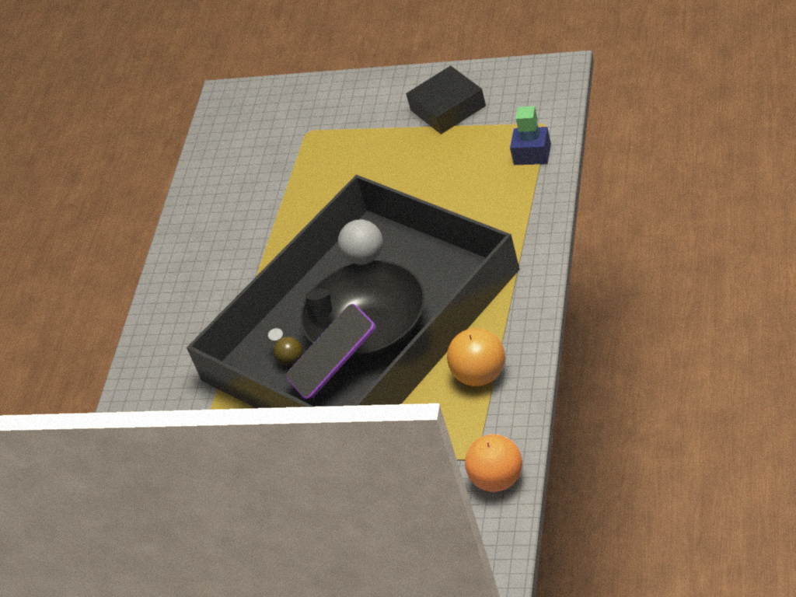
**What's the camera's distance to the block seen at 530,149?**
9.1 ft.

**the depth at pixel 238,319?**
8.6 ft.

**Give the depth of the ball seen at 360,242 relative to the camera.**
8.5 ft.

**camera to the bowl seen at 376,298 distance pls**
8.7 ft.

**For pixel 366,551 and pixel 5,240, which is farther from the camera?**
Pixel 5,240.

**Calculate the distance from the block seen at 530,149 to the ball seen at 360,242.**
1.1 ft.

